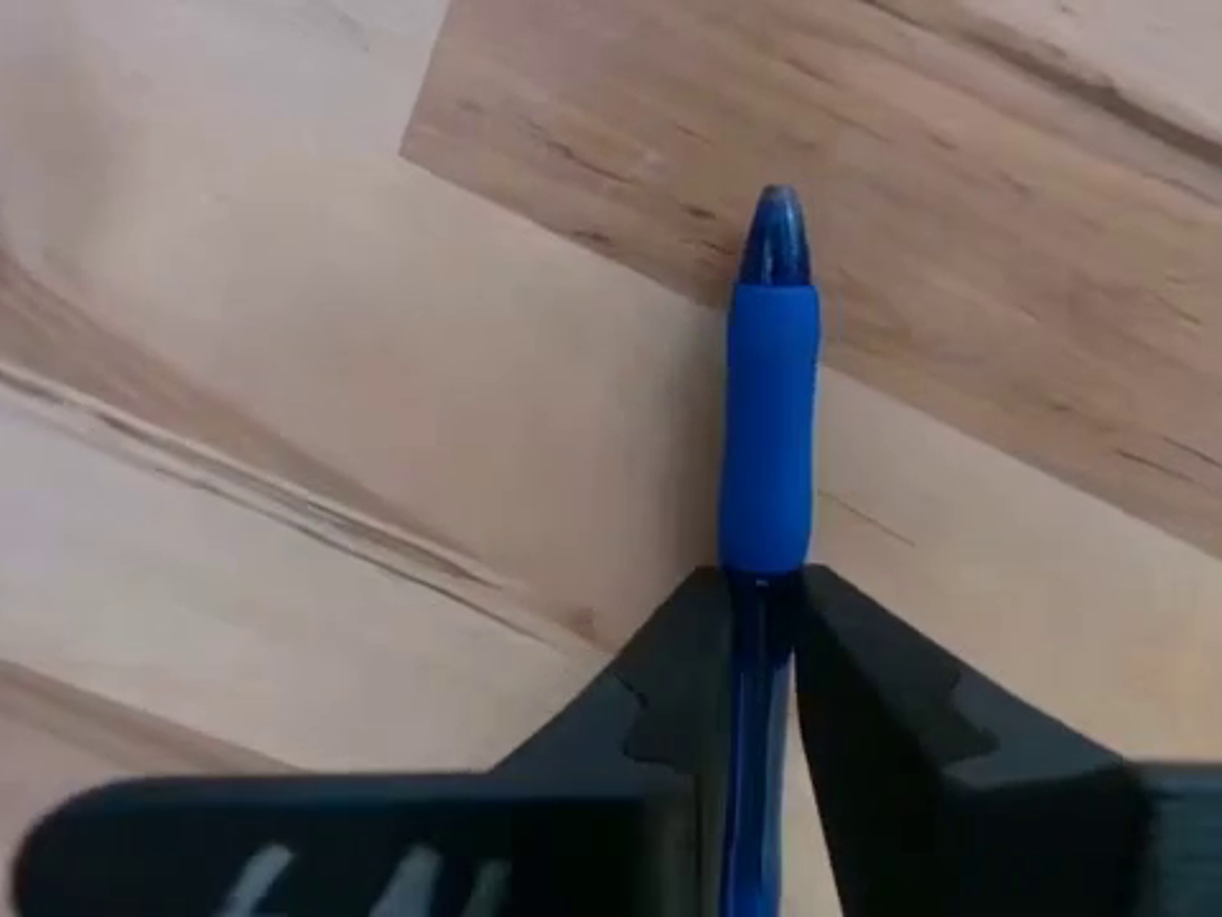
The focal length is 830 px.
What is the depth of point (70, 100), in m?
0.090
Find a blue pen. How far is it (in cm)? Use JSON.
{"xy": [772, 329], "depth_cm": 9.2}
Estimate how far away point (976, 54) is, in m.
0.089
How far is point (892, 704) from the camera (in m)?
0.068
